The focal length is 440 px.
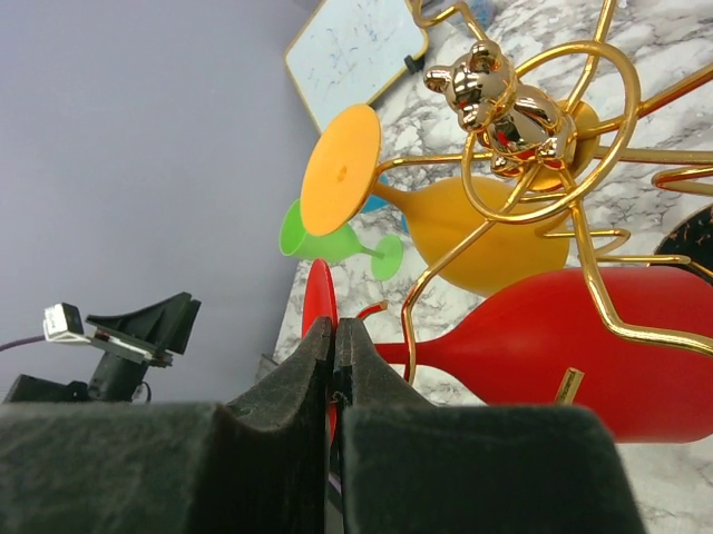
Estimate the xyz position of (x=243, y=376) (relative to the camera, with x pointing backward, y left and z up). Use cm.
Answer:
(-94.1, 24.8, -23.1)

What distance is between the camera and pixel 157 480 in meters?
0.031

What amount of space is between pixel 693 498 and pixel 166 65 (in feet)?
3.094

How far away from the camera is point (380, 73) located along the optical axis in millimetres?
773

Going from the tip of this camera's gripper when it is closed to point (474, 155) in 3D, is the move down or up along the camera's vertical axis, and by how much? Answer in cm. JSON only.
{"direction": "up", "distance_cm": 6.4}

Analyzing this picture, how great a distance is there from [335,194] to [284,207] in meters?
0.742

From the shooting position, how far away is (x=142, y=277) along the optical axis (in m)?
0.813

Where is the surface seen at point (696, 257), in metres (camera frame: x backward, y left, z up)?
(-0.338, -0.264, 0.009)

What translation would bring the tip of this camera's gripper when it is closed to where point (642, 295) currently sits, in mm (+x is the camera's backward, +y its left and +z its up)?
(-23, -119, 8)

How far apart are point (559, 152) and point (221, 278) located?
83.1cm

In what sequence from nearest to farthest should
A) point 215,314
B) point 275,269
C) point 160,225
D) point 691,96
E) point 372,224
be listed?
1. point 691,96
2. point 372,224
3. point 160,225
4. point 215,314
5. point 275,269

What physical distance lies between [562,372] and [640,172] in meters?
0.337

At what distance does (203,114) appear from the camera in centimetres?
84.4

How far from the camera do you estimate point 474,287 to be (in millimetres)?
299

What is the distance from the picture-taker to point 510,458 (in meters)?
0.032

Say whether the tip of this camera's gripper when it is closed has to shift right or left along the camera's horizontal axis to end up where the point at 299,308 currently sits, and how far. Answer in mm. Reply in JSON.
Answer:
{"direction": "left", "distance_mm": 112}

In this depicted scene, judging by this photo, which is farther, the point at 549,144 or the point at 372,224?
the point at 372,224

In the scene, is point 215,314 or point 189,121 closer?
point 189,121

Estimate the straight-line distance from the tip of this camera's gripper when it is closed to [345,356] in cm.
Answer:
4.6

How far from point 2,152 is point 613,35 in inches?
34.07

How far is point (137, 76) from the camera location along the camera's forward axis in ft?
2.547

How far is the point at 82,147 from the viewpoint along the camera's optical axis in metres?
0.741

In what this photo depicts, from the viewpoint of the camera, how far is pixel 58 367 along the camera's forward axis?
0.747 meters

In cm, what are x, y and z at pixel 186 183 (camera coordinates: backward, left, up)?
(-84.0, 33.0, 16.5)

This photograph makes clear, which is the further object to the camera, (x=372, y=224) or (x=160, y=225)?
(x=160, y=225)

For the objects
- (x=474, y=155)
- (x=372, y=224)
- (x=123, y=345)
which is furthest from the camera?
(x=372, y=224)

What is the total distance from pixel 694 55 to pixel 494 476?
515 mm
